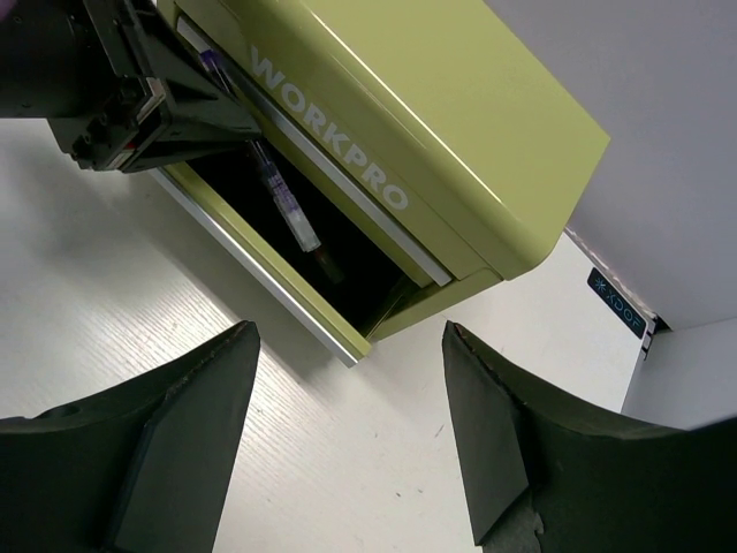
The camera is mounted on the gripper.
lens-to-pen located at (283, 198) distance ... 32.4 centimetres
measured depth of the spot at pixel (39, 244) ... 32.7 centimetres
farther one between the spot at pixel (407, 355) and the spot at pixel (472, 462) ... The spot at pixel (407, 355)
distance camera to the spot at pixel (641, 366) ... 59.2 centimetres
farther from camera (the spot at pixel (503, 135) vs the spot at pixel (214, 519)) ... The spot at pixel (503, 135)
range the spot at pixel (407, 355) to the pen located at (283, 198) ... 19.3 centimetres
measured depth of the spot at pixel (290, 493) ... 34.6 centimetres
